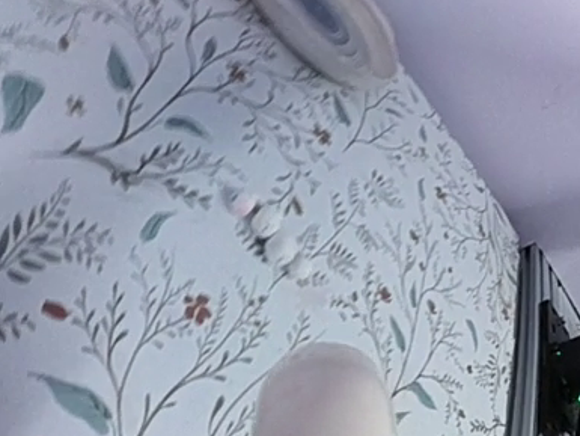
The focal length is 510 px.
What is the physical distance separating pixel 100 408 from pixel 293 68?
0.276m

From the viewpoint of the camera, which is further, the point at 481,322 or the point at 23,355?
the point at 481,322

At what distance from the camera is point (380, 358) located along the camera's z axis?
0.279 metres

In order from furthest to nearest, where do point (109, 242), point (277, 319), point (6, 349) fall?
point (277, 319), point (109, 242), point (6, 349)

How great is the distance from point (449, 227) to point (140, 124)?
0.980 ft

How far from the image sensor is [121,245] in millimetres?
195

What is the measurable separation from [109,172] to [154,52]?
0.090 meters

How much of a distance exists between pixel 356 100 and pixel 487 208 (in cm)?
22.4

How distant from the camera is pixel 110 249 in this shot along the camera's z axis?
0.190 meters

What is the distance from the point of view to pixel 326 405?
0.211 feet

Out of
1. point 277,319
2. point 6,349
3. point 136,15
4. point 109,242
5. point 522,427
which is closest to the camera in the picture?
point 6,349

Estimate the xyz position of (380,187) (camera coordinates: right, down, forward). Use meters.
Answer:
(0.067, -0.023, 0.376)

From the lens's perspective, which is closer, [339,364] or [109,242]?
[339,364]

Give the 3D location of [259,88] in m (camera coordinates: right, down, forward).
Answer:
(-0.020, -0.082, 0.320)

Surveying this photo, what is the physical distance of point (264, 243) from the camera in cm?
25.4

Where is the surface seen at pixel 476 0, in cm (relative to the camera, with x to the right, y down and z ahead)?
(21.3, -25.6, 53.6)

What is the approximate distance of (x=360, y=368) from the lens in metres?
0.071

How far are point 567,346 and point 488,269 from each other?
0.121 metres

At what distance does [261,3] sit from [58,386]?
303 millimetres

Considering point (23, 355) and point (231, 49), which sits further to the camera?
point (231, 49)

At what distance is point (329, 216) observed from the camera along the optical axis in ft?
1.009

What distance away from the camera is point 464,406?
320 mm

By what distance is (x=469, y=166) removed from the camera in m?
0.563
